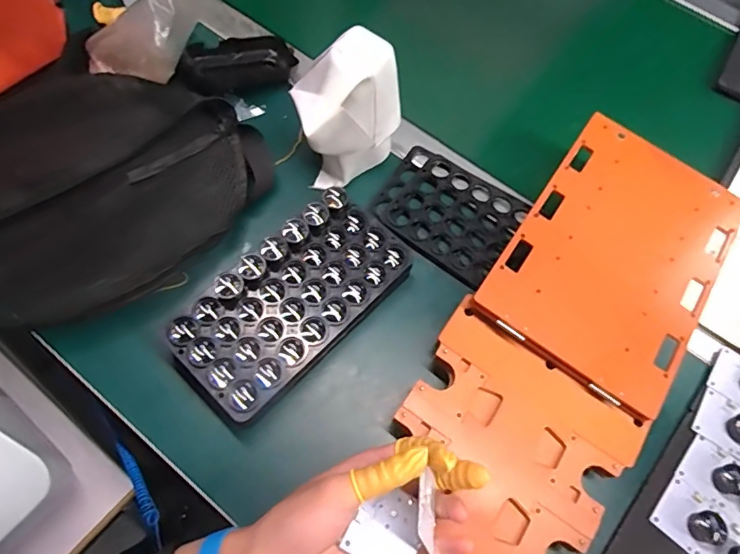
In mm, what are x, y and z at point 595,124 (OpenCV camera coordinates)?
(209, -142, 459)

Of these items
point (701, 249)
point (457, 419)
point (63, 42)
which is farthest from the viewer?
point (63, 42)

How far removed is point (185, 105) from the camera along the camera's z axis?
18.08 inches

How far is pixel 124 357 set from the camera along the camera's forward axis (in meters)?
0.401

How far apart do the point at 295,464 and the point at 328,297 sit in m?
0.133

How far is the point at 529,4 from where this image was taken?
69.7 cm

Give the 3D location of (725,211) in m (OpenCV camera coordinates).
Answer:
(0.316, -0.058, 0.439)

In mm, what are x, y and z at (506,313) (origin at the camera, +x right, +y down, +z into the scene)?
(106, 29, 386)

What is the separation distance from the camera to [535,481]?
0.358 m

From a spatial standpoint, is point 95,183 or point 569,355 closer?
point 569,355

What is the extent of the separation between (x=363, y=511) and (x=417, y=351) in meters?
0.153

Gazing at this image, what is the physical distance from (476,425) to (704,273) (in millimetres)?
235

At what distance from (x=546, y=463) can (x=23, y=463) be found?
46.6 cm

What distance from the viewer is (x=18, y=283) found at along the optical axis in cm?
40.8

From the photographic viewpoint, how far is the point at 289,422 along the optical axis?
0.398 meters

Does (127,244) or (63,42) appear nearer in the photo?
(127,244)

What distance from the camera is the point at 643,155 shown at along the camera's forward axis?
17.90 inches

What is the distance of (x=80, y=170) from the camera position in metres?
0.433

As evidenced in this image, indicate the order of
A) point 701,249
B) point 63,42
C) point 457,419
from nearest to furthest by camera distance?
point 457,419 < point 701,249 < point 63,42

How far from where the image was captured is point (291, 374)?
1.245 feet

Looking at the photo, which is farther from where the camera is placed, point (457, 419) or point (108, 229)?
point (108, 229)

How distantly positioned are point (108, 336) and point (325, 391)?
18.1cm

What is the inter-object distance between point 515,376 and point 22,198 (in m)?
0.435
